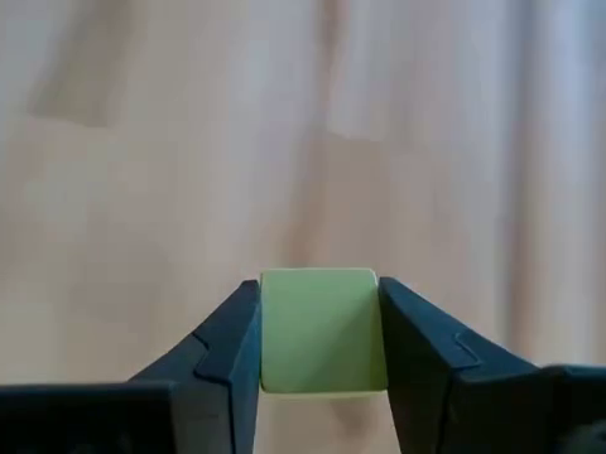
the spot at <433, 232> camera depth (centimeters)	18.9
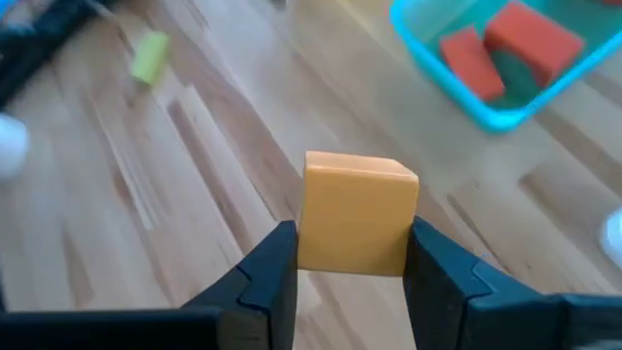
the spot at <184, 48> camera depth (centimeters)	43.6
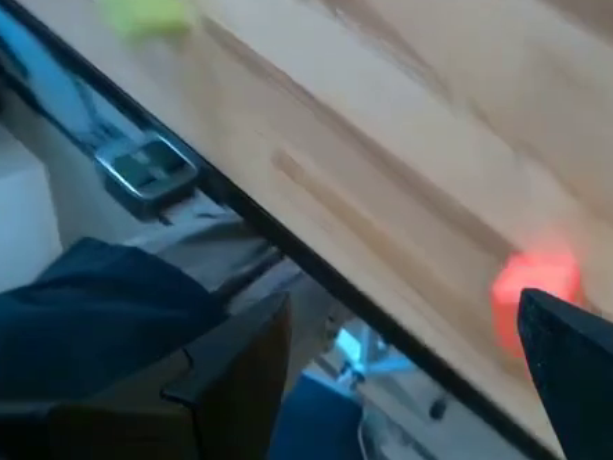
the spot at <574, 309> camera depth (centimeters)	8.6
